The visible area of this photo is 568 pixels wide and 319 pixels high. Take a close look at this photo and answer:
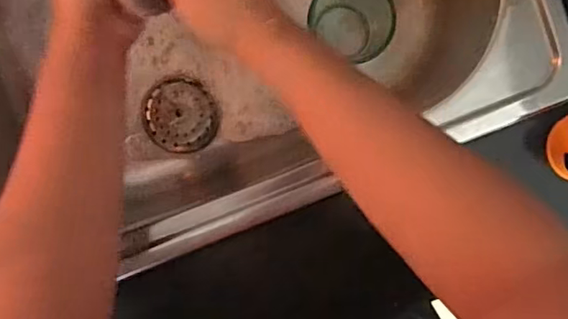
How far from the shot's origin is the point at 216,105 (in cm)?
55.6

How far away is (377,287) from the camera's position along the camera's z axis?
0.603 m

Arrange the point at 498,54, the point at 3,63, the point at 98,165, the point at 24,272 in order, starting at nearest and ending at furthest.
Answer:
the point at 24,272 → the point at 98,165 → the point at 498,54 → the point at 3,63

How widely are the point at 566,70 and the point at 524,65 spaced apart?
0.031m

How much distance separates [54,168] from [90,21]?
0.339ft

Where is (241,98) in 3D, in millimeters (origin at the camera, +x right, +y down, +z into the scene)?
(-42, -61, 558)

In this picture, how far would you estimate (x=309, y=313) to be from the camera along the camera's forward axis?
0.609 meters

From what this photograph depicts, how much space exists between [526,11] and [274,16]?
19.6 cm

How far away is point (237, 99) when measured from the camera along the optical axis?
55.9 centimetres

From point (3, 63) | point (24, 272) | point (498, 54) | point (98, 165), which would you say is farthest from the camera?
point (3, 63)

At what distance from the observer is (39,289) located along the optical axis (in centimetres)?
33.7

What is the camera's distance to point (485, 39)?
430 millimetres

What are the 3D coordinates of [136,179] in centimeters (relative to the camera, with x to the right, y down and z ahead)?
(-14.5, 1.9, 55.2)

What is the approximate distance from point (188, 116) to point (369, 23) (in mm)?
198

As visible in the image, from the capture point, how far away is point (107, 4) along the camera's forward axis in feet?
1.290

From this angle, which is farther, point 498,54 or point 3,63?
point 3,63

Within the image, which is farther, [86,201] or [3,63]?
[3,63]

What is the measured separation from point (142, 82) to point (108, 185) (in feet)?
0.629

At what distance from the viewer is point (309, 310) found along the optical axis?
2.000ft

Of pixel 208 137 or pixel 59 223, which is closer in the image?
pixel 59 223

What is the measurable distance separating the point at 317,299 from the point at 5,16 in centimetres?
41.9

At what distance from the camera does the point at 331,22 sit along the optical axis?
21.34 inches

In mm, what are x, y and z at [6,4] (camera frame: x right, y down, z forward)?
(-256, -143, 517)
